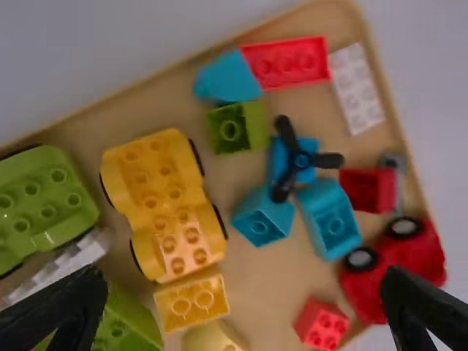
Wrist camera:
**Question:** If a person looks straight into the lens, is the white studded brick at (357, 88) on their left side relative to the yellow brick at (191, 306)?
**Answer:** yes

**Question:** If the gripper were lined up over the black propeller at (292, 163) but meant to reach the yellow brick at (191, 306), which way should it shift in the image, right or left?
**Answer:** left

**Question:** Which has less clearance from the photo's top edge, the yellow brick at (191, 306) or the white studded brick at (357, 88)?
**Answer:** the white studded brick

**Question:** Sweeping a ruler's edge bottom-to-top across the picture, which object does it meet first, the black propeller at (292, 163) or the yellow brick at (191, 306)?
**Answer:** the yellow brick

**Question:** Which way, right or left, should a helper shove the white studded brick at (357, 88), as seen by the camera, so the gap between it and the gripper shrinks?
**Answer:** left

